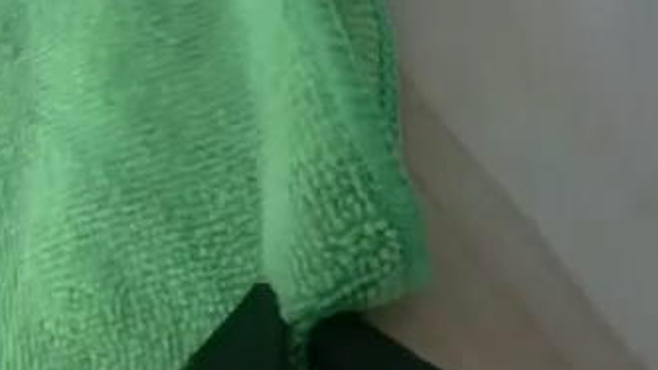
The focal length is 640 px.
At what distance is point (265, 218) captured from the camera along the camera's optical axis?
11.2 centimetres

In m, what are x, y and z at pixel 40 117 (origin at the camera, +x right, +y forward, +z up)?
(-0.058, 0.121, 0.014)

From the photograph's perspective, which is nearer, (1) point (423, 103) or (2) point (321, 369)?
(2) point (321, 369)

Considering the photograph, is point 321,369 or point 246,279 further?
point 246,279

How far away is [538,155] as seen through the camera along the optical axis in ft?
0.382

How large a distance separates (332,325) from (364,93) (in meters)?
0.043

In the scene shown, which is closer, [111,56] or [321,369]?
[321,369]

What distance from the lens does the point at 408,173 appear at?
117 millimetres

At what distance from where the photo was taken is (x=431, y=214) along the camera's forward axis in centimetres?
11.5

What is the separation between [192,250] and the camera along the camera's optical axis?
11.3 cm

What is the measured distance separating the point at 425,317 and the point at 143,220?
2.06 inches

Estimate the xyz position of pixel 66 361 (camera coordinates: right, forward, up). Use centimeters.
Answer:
(-4.7, 10.8, -3.2)

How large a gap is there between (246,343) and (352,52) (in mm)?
58

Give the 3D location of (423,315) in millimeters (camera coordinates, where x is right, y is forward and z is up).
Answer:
(15, 110, -22)

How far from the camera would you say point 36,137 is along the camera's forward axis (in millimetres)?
120

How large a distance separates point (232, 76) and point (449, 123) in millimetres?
41

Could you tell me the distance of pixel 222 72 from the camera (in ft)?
0.398

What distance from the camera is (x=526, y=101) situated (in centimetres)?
11.9

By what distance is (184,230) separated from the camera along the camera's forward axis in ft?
0.373

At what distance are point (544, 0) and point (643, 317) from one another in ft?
0.190
